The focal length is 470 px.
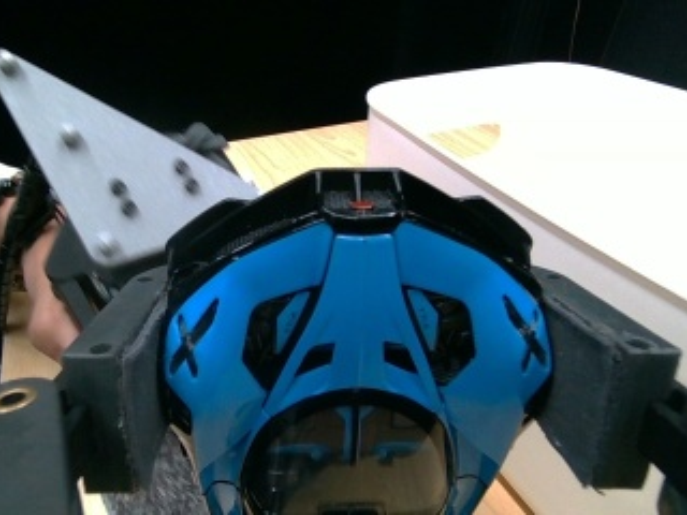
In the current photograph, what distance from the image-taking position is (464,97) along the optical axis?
308 mm

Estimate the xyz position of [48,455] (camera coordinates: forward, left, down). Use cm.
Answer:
(4.9, 3.3, 2.2)

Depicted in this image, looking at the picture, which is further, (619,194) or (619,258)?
(619,194)

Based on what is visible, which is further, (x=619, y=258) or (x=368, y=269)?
(x=619, y=258)

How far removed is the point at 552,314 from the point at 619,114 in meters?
0.292

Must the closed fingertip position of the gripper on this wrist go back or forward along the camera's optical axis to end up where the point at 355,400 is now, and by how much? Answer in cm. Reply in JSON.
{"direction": "back", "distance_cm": 3.8}

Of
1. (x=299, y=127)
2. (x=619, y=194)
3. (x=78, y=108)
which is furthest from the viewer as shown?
(x=299, y=127)

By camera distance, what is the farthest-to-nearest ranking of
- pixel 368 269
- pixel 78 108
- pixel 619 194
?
pixel 619 194 → pixel 78 108 → pixel 368 269

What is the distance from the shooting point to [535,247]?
0.182 meters

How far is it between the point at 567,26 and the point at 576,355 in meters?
1.630

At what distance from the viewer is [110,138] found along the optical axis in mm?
133

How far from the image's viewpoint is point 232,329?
0.231ft

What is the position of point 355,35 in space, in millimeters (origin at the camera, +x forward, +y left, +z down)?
(1387, -33, -659)

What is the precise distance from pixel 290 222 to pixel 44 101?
0.349ft

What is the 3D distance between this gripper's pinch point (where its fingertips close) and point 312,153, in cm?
45.2

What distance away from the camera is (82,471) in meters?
0.062

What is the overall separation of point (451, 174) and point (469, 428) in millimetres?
139

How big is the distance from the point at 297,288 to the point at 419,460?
38 mm

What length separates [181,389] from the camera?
0.073 metres

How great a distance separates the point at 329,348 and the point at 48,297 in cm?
17.3

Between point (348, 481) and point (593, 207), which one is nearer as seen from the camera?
point (348, 481)

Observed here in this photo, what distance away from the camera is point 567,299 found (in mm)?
84

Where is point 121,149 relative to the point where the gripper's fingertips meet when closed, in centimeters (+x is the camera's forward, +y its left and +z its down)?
(2.2, 6.5, -3.9)

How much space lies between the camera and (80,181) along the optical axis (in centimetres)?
12.7

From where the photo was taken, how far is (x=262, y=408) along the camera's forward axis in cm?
7.4

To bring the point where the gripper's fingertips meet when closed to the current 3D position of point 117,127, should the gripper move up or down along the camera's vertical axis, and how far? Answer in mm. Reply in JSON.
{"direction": "up", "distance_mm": 46}

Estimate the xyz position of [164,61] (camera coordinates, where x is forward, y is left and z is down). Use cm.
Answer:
(118.4, 47.1, -51.6)
